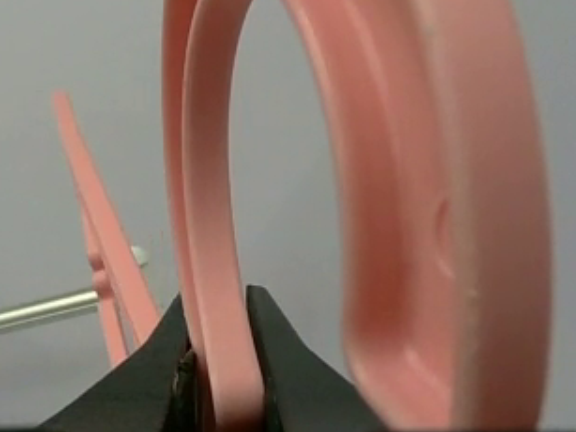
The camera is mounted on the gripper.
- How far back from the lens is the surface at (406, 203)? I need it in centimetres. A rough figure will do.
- Roughly 10 centimetres from the viewpoint.
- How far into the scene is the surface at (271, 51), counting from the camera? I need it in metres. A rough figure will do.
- The camera is 0.67 metres from the surface at (271, 51).
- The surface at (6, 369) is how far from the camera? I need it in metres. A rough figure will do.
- It's about 0.81 metres away.
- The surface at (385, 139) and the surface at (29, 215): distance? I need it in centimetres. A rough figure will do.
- Just about 72 centimetres.
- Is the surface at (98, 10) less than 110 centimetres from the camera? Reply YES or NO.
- YES
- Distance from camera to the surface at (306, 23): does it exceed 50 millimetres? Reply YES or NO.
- YES
